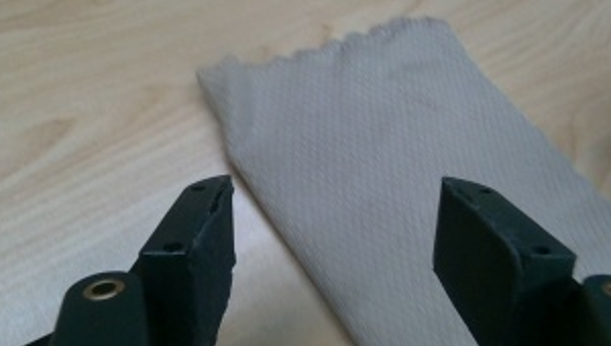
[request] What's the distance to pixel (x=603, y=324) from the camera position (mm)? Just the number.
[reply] 59
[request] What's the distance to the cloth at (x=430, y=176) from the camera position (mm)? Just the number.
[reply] 172
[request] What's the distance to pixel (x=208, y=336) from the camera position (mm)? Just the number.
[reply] 70
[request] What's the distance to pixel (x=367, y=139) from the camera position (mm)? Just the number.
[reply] 175
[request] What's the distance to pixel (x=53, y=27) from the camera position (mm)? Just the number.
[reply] 174
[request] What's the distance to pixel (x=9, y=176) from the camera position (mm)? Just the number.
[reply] 139
